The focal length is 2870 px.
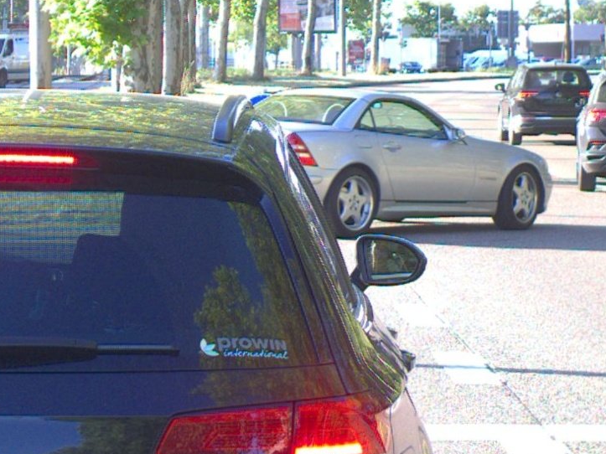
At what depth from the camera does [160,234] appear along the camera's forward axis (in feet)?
16.1

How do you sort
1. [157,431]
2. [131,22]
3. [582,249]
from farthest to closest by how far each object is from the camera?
[131,22] → [582,249] → [157,431]

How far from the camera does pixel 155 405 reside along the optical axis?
4.84 metres

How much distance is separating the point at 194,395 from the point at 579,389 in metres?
8.86

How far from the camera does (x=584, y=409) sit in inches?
505

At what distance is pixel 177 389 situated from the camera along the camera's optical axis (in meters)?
4.78

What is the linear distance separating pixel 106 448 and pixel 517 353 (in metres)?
10.5

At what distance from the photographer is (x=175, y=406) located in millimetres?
4818

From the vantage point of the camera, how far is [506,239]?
82.3ft

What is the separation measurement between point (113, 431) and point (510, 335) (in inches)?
457

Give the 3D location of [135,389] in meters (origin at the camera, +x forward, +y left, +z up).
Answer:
(4.71, 0.28, -0.26)

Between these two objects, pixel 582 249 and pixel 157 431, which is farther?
pixel 582 249

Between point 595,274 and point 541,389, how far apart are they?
26.1 feet

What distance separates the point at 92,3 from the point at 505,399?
2807 cm

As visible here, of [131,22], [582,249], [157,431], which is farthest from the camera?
[131,22]

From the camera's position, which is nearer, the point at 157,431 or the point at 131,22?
the point at 157,431

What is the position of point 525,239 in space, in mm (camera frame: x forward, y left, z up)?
(25243, -1940, -103)

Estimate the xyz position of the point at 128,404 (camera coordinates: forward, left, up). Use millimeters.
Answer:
(4749, 288, -292)

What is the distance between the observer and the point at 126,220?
5.08 metres

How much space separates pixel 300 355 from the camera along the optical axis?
16.1 feet

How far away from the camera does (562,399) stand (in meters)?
13.2

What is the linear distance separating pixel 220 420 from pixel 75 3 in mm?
36205
